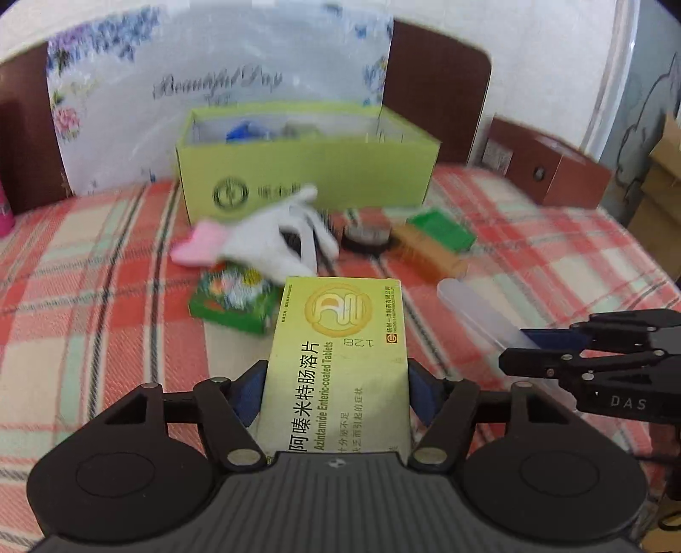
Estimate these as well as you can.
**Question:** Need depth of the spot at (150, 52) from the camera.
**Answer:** Maybe 257 mm.

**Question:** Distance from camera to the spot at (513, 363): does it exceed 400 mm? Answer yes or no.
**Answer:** no

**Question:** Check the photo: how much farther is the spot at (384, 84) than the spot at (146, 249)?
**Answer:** I'd say 131 mm.

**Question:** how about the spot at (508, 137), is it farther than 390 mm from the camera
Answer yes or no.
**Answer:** yes

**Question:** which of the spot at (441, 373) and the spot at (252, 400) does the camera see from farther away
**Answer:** The spot at (441, 373) is further.

